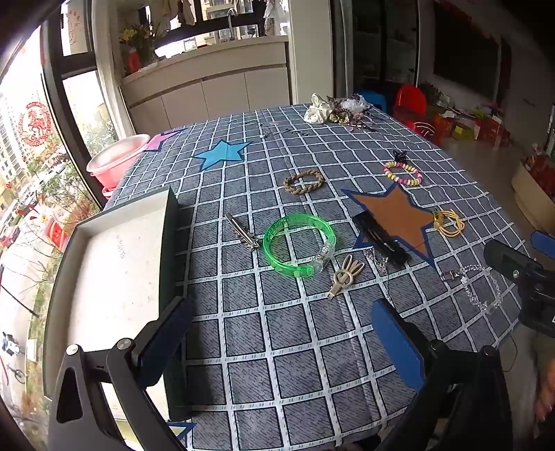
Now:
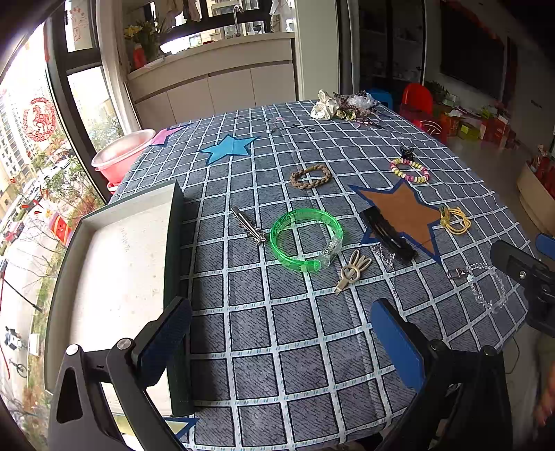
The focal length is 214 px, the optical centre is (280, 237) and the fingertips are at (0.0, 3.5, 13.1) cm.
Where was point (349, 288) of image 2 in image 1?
[342, 292]
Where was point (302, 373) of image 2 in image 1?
[297, 377]
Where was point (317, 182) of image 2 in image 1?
[310, 187]
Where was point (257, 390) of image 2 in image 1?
[252, 394]
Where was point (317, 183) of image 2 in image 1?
[310, 187]
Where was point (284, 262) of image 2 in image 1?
[277, 268]
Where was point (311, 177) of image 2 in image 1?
[304, 182]
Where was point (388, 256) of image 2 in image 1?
[381, 260]
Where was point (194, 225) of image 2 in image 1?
[188, 232]
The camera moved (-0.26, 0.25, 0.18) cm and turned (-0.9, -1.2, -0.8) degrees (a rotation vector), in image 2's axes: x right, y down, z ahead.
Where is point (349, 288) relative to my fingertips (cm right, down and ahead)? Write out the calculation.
Same point in image 1: (342, 292)
Lens distortion: small
With the camera's turn undone = (342, 292) rotated by (0.9, 1.2, 0.8) degrees = (346, 290)
Disparity in x = 346 - 349 = -3 px, too small to triangulate
Depth ~ 18.7 cm
Right of the camera ~ 6.4 cm
Down from the camera ~ 4.7 cm
Offset = (right, down, depth) - fingertips = (6.4, 4.7, 18.7) - (0.0, 3.5, 13.1) = (6.4, 1.2, 5.6) cm
Between the fingers? no
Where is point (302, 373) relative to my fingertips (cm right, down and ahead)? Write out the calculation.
Same point in image 1: (297, 377)
Lens distortion: too large to triangulate
Depth ~ 14.4 cm
Right of the camera ~ 1.8 cm
Down from the camera ~ 10.7 cm
Offset = (right, down, depth) - fingertips = (1.8, 10.7, 14.4) - (0.0, 3.5, 13.1) = (1.8, 7.2, 1.3) cm
Between the fingers? no
